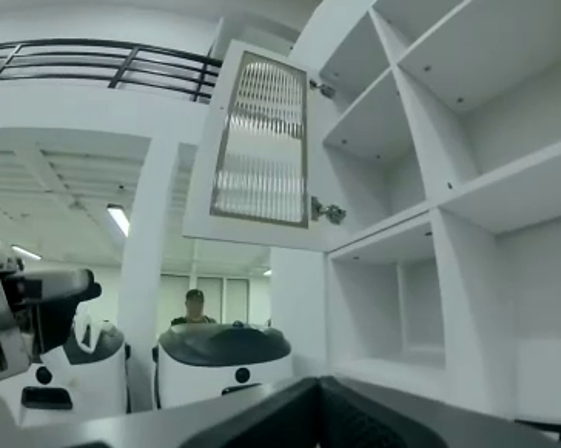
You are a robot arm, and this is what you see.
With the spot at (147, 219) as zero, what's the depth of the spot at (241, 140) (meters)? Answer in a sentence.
I'd say -0.95 meters.
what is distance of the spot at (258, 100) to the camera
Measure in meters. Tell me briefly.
0.60 meters from the camera.
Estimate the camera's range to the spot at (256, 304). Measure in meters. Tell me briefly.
5.10 meters from the camera.
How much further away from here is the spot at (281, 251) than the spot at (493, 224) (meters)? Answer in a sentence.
That's about 1.18 meters.
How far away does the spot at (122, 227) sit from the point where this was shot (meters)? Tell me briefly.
Approximately 2.97 meters.
